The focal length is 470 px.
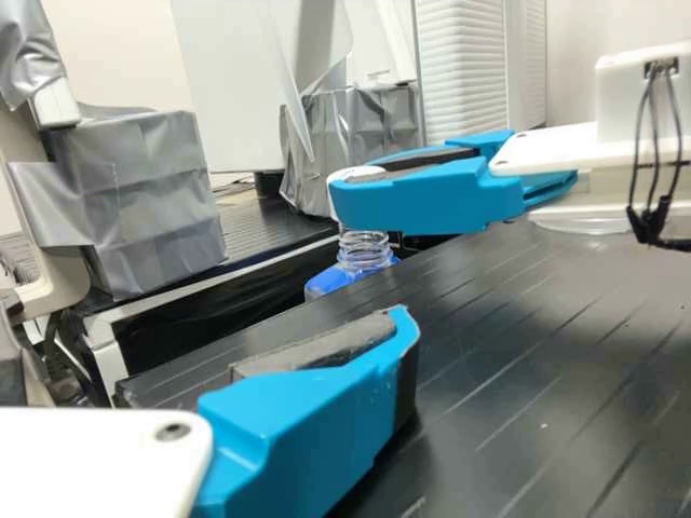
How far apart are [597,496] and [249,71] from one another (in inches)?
21.41

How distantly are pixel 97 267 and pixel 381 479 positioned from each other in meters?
0.244

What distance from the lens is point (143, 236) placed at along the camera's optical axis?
0.309 m

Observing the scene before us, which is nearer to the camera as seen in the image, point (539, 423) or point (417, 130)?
point (539, 423)

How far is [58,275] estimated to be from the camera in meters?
0.297

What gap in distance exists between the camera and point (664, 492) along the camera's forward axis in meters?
0.116

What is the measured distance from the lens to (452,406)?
15.9 centimetres

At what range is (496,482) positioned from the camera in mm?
126

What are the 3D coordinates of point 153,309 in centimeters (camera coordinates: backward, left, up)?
(-32.5, 13.1, -3.4)

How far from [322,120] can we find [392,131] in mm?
63

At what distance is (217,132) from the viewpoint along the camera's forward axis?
2.025 ft

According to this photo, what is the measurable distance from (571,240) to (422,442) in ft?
0.709

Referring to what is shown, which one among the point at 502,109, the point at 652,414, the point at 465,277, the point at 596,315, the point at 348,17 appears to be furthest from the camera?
the point at 502,109

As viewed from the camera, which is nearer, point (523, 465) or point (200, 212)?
point (523, 465)

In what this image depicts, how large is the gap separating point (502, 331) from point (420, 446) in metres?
0.079

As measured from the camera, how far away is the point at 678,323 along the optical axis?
0.191 meters

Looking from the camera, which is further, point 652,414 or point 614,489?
point 652,414

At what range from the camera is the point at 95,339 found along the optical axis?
308mm

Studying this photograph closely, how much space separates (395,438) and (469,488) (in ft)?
0.093

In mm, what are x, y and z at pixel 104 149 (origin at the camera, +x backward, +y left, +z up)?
(-291, 147, 67)

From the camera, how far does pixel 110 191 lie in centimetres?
29.5

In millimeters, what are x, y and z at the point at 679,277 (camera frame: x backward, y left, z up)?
(-232, -163, -9)

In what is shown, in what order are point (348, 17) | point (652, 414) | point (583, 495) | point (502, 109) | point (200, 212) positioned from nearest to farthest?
1. point (583, 495)
2. point (652, 414)
3. point (200, 212)
4. point (348, 17)
5. point (502, 109)
